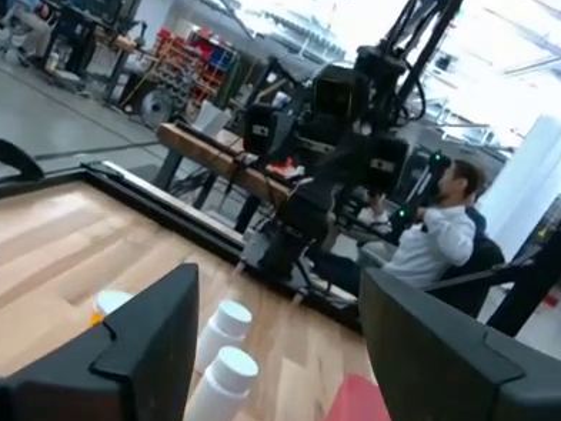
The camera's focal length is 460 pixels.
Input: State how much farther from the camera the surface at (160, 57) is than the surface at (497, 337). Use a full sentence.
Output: Along the optical axis, the surface at (160, 57) lies beyond the surface at (497, 337) by 4.90 meters.
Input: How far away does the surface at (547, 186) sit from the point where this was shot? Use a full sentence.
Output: The image puts the surface at (547, 186) at a depth of 4.89 meters.
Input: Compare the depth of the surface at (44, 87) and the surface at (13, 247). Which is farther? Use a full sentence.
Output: Between the surface at (44, 87) and the surface at (13, 247), the more distant from the lens is the surface at (44, 87).
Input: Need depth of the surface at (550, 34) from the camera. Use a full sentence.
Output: The distance between the camera and the surface at (550, 34) comes out to 4.63 meters.
